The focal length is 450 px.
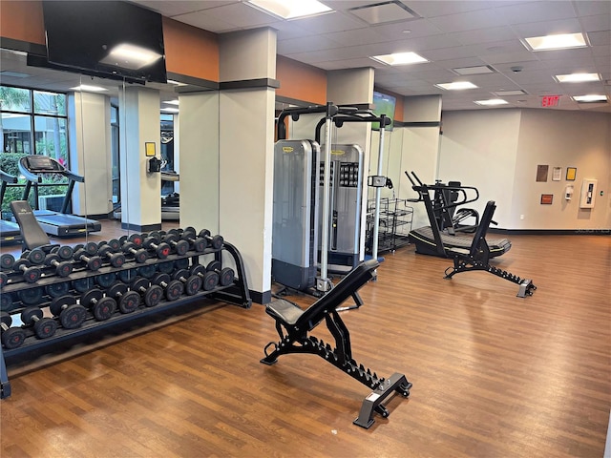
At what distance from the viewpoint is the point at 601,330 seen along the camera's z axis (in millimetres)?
4438

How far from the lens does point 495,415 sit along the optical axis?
112 inches

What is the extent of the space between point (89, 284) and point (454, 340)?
320cm

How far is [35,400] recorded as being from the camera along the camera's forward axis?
2.83 m

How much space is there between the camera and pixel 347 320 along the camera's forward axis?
4516 mm

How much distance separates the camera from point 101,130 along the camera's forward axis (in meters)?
4.09

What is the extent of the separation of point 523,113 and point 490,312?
6852 millimetres

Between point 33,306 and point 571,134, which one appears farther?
point 571,134

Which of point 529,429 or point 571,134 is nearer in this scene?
point 529,429

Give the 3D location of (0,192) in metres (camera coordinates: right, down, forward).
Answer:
(-2.31, -0.28, 3.42)

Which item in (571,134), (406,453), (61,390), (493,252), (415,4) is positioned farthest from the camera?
(571,134)

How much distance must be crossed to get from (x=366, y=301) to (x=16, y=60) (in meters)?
3.93

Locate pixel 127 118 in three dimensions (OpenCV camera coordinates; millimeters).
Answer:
(-1711, -1060, 4336)

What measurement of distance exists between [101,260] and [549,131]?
1003cm

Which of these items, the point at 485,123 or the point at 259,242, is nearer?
the point at 259,242

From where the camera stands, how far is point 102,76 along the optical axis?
3.79m

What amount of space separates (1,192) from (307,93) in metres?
3.91

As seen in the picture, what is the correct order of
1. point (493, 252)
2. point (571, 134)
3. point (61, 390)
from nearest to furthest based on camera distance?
point (61, 390)
point (493, 252)
point (571, 134)

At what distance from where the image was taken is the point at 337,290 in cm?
293

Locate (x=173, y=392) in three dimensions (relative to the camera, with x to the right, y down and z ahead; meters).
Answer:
(-0.88, 1.08, 2.99)

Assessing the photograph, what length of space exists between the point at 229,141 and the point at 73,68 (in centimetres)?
168

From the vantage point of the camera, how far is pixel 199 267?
4.45 meters

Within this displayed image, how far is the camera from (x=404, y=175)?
902 centimetres
